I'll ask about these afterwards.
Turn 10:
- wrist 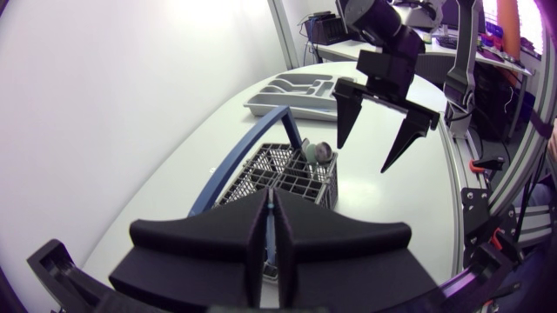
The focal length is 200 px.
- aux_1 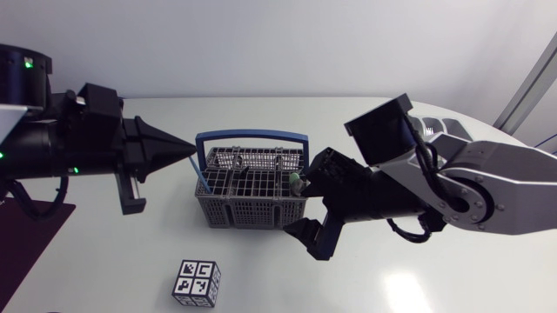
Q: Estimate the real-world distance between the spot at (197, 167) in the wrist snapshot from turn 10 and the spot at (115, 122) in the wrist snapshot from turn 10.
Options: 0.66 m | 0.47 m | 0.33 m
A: 0.33 m
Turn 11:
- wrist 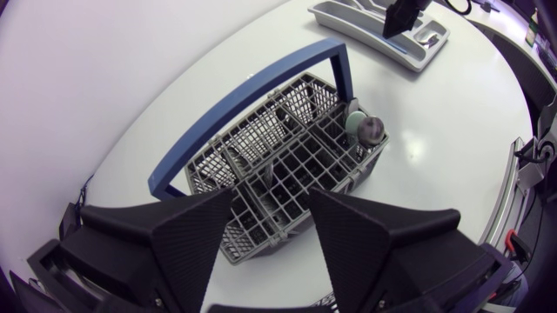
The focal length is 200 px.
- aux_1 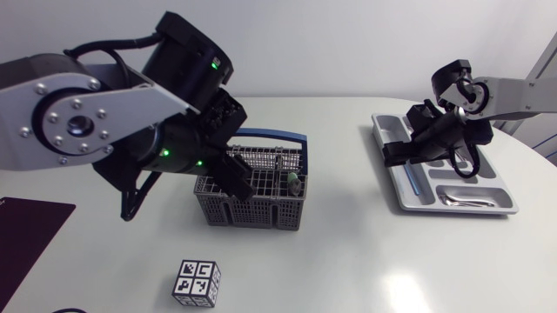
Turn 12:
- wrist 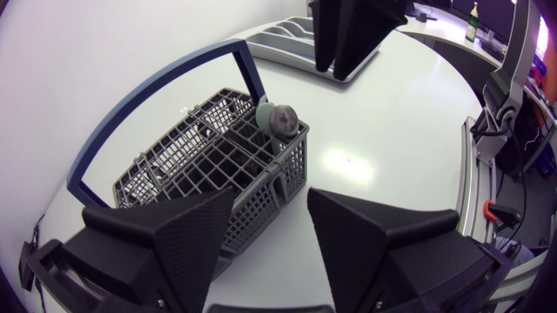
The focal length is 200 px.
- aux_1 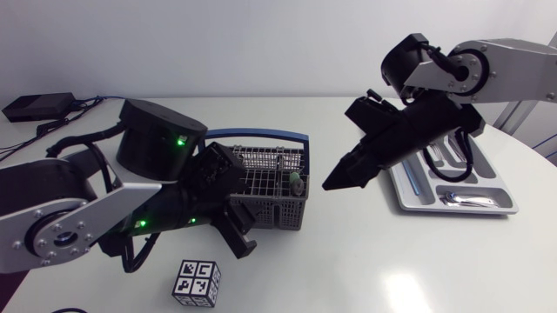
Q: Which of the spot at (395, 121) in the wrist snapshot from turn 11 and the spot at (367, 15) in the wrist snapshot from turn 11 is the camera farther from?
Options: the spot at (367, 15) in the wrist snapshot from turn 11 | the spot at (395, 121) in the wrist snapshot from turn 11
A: the spot at (367, 15) in the wrist snapshot from turn 11
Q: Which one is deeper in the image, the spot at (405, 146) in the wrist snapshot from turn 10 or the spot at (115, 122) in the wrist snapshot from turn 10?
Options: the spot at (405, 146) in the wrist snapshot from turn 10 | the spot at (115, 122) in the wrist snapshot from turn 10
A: the spot at (115, 122) in the wrist snapshot from turn 10
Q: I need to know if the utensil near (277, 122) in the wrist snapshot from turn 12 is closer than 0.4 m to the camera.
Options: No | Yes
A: Yes
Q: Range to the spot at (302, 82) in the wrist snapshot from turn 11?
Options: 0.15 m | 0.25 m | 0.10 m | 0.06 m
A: 0.25 m
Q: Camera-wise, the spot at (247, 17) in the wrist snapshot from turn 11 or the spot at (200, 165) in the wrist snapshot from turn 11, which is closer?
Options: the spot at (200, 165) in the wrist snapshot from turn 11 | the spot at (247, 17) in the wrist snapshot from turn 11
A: the spot at (200, 165) in the wrist snapshot from turn 11
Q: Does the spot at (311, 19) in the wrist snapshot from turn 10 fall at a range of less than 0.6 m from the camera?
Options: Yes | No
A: No
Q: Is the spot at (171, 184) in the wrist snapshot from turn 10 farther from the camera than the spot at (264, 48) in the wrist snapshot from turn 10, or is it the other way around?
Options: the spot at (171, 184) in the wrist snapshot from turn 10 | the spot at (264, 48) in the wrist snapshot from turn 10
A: the spot at (264, 48) in the wrist snapshot from turn 10
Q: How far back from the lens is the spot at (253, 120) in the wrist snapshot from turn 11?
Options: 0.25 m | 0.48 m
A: 0.25 m
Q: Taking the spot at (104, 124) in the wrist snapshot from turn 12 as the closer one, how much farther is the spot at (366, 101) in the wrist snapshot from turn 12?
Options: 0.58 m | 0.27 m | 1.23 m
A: 0.27 m
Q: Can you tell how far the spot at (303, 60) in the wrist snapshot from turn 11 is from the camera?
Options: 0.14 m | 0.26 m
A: 0.14 m
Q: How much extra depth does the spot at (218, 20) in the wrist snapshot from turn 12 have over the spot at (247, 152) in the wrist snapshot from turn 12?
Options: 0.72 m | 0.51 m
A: 0.51 m
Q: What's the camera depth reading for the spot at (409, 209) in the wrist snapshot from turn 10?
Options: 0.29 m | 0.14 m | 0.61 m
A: 0.29 m
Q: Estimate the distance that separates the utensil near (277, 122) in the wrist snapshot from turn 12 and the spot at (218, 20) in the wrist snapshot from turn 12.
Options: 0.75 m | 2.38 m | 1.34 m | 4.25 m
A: 0.75 m
